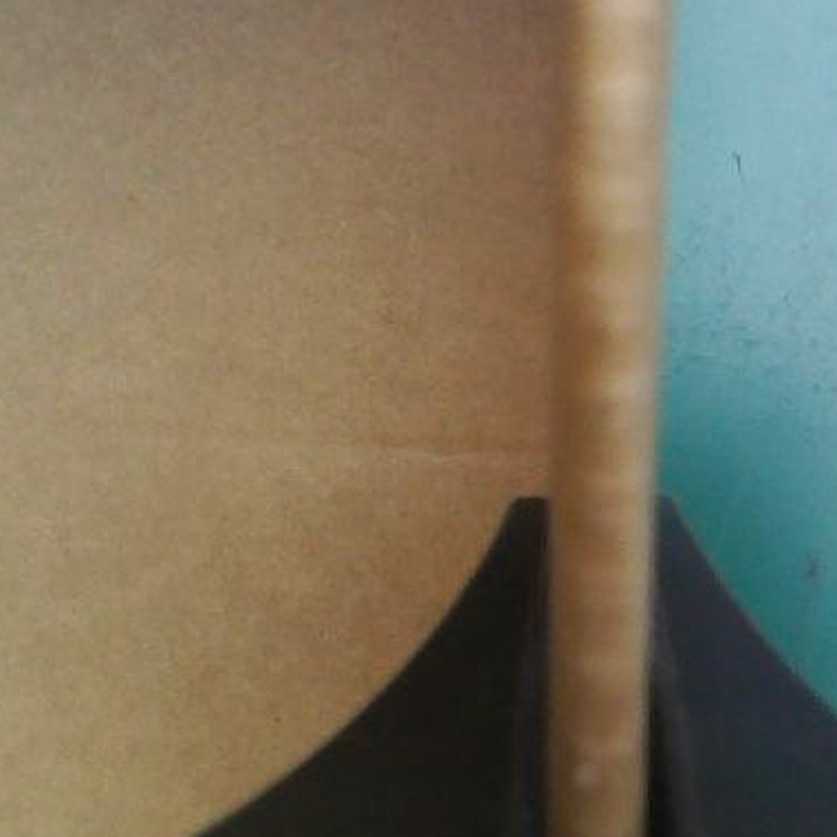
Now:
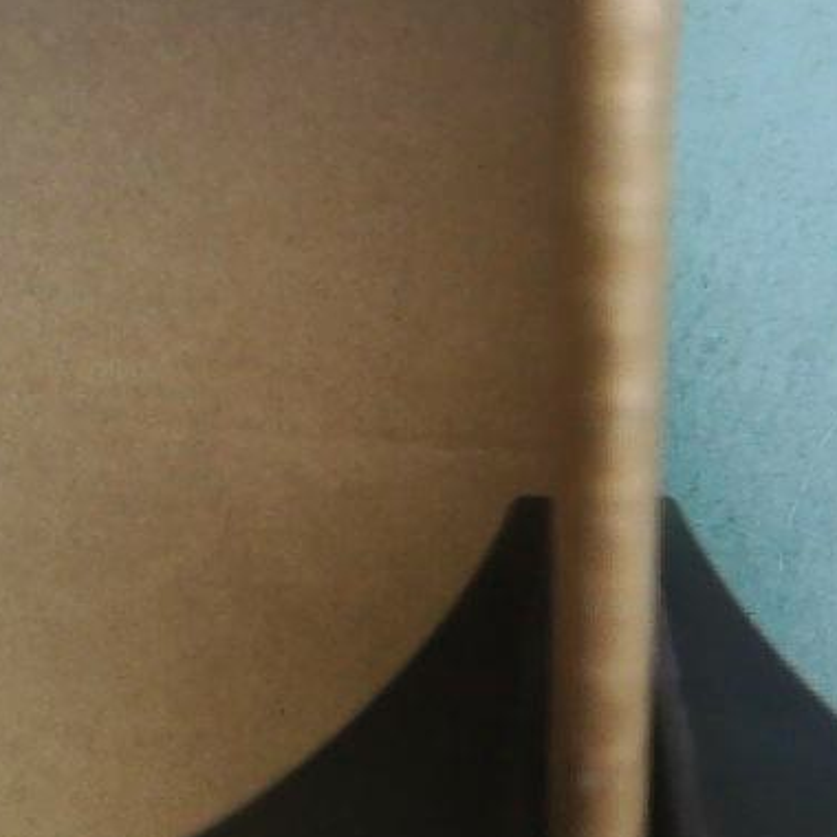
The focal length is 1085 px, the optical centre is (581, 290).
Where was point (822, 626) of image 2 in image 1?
hidden
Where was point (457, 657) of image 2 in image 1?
on the gripper
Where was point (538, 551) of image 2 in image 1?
on the gripper
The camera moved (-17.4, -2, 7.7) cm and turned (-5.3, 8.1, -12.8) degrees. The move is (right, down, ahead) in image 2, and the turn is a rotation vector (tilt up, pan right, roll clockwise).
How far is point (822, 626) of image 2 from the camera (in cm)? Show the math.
Same point in image 1: hidden, so can't triangulate
Depth ~ 29.2 cm
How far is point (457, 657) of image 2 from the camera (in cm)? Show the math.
Same point in image 1: it moves with the camera, so can't triangulate
Depth ~ 8.5 cm
